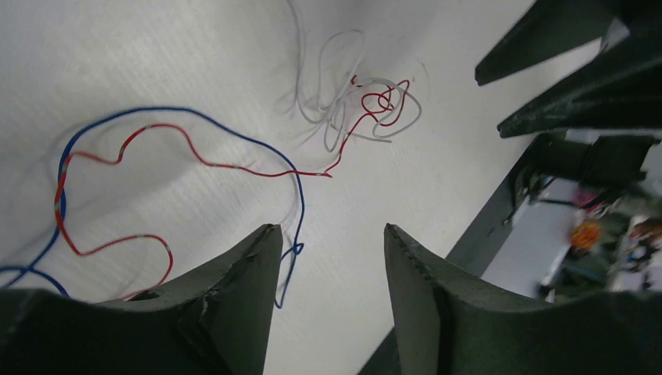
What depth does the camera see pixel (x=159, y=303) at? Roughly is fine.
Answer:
0.06 metres
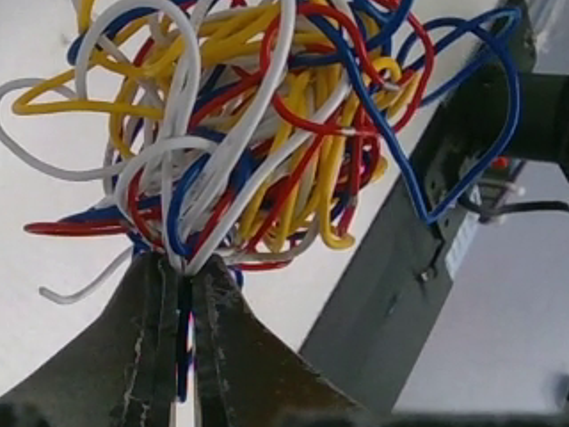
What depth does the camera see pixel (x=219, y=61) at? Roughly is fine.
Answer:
0.13 metres
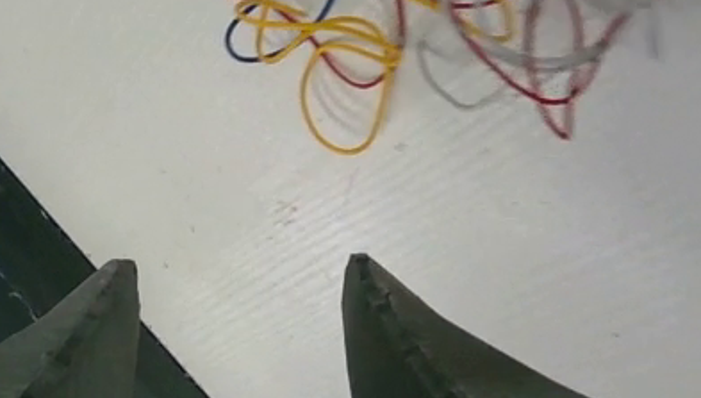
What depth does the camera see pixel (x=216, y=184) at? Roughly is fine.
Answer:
0.30 metres
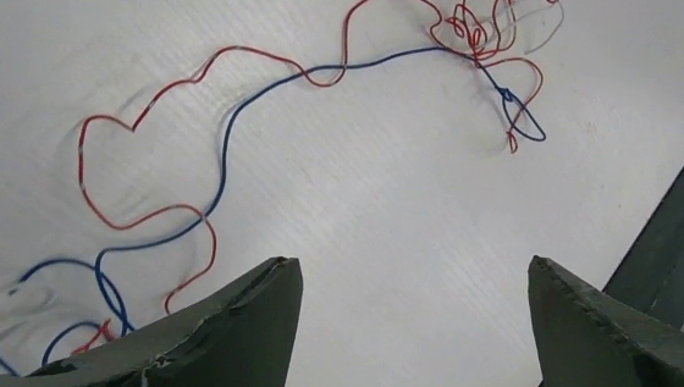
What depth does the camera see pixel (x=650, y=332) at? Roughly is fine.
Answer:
0.08 metres
